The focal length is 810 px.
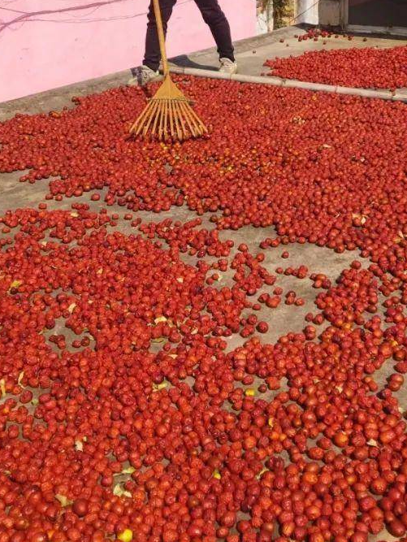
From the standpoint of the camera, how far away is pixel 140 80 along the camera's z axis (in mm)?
10091

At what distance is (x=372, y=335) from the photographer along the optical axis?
4845mm

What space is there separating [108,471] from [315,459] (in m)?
0.96

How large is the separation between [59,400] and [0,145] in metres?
4.64

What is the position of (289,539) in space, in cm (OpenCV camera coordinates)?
(36, 109, 353)

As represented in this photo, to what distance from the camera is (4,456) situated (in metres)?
4.04

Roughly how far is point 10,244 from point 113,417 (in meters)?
2.34

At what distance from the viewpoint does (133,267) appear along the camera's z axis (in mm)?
5753

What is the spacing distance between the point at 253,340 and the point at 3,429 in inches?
58.1

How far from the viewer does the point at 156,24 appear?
8.74 meters

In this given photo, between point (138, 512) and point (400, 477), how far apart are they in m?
1.15

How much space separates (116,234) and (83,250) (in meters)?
0.33

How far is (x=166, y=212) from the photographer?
22.2 feet

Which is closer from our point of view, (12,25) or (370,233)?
(370,233)

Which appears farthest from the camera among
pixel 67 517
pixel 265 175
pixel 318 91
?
pixel 318 91

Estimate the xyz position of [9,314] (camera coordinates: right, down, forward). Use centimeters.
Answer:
(-120, 25, 522)

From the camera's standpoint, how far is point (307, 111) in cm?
873

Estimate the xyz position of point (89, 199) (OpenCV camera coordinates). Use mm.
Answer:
(-985, -627, 7097)

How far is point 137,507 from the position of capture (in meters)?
3.69

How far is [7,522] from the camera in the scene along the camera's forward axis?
11.9ft

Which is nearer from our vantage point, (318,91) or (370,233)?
(370,233)

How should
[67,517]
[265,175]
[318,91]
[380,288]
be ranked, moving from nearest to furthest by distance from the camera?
[67,517] → [380,288] → [265,175] → [318,91]

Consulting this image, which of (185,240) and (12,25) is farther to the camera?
(12,25)
